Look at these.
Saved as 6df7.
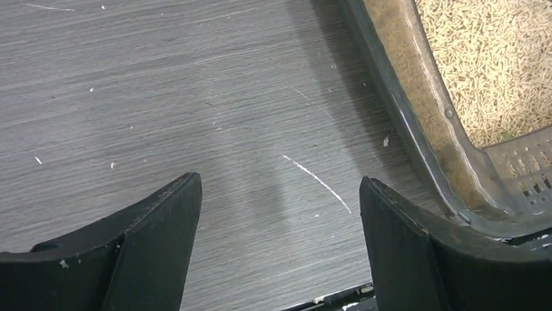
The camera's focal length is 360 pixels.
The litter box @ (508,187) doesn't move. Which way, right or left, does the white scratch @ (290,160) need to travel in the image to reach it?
Right.
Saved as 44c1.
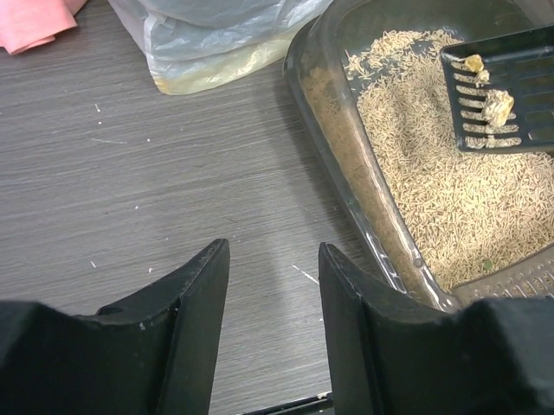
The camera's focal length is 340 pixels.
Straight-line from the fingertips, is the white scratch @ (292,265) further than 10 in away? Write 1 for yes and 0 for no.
0
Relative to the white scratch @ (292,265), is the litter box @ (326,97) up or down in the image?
Up.
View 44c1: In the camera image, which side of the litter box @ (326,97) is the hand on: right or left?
Left.
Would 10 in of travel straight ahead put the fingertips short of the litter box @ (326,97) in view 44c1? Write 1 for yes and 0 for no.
0
